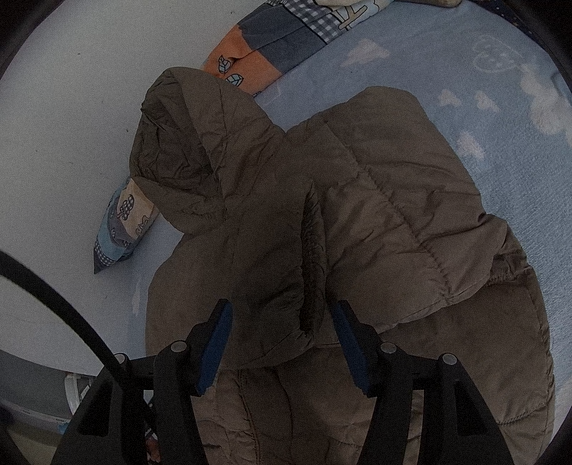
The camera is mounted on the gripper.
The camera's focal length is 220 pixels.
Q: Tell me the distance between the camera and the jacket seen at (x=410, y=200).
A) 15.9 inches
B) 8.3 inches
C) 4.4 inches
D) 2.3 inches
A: C) 4.4 inches
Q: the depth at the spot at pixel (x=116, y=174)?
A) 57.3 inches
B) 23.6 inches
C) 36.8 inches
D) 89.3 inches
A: C) 36.8 inches
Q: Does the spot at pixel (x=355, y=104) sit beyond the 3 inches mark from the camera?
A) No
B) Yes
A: B) Yes
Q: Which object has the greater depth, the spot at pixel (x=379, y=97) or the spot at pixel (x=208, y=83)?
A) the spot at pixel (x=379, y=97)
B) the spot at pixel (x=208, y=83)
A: B) the spot at pixel (x=208, y=83)
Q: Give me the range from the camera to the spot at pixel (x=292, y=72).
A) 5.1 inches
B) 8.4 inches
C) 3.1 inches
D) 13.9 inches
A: D) 13.9 inches
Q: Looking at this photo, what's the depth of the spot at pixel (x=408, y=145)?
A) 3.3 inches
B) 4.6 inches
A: B) 4.6 inches
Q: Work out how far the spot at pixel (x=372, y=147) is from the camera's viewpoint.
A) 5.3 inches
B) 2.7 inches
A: A) 5.3 inches
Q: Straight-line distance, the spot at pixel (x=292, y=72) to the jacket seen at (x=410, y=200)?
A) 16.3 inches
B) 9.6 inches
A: A) 16.3 inches
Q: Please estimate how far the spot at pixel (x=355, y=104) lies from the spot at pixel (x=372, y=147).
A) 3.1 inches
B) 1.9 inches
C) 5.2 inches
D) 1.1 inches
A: B) 1.9 inches
